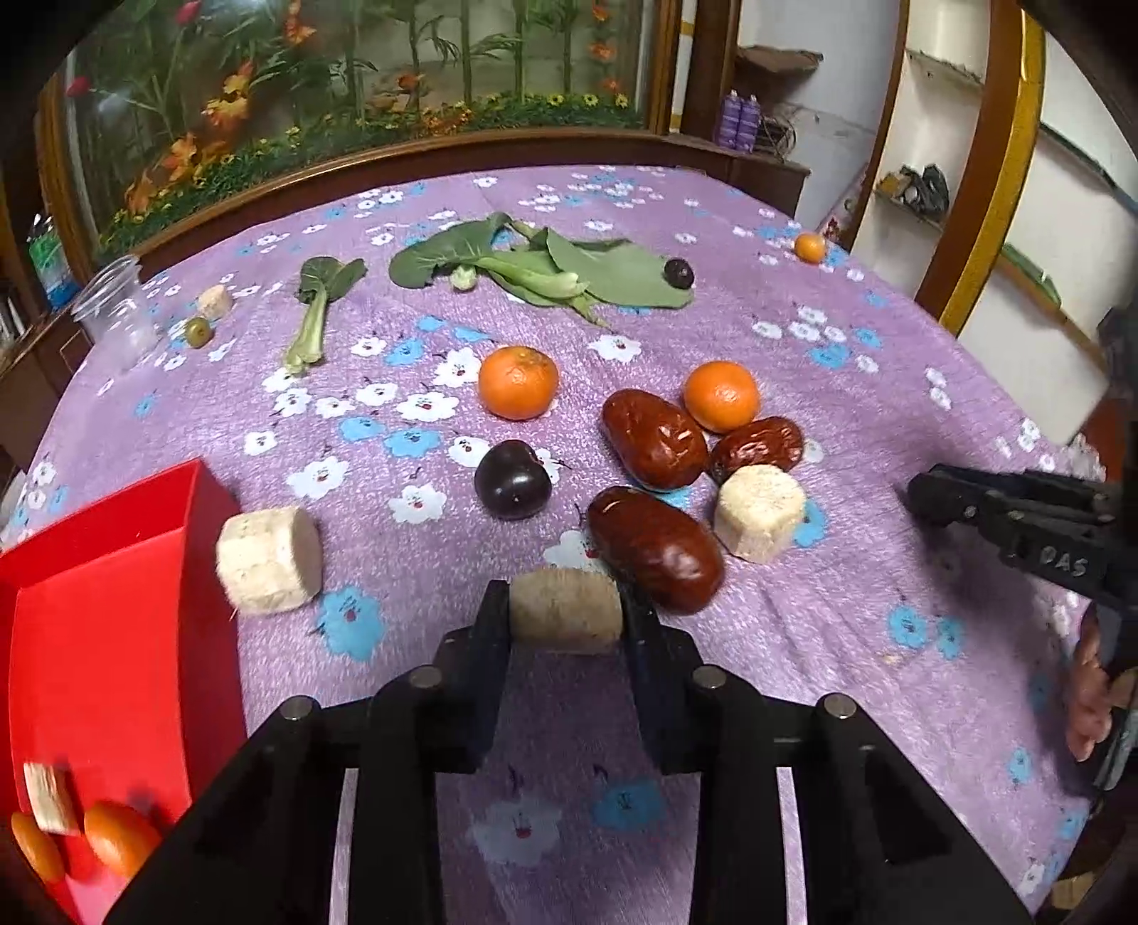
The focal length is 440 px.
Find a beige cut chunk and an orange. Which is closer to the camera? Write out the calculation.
Beige cut chunk: pixel (559, 608), depth ≈ 10.2 cm
Orange: pixel (516, 377), depth ≈ 17.0 cm
Depths: 10.2 < 17.0
Answer: beige cut chunk
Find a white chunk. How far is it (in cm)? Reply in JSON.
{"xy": [760, 505], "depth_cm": 13.7}
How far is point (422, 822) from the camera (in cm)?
4.4
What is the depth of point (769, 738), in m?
0.058
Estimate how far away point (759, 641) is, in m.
0.131
